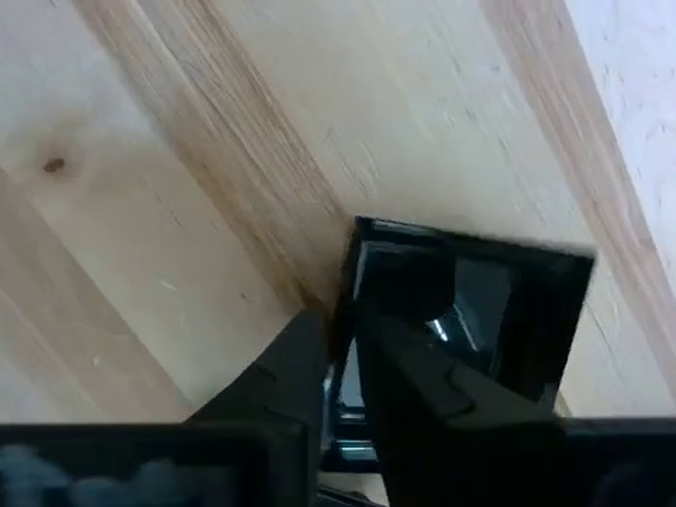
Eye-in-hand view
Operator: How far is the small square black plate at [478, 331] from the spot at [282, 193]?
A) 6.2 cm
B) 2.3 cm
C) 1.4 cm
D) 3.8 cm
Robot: A
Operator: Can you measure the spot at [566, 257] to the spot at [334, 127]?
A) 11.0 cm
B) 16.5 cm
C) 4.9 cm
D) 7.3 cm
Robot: D
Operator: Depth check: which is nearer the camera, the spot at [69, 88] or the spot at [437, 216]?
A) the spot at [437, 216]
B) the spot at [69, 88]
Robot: B
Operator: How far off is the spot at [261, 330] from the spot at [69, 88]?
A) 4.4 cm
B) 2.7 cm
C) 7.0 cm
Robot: C
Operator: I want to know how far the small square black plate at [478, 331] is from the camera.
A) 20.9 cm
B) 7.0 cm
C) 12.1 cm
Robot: C
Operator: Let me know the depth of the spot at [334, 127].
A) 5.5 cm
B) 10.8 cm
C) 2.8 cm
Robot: B
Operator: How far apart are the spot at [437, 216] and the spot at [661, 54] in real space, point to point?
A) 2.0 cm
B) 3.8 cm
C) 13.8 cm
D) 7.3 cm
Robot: D
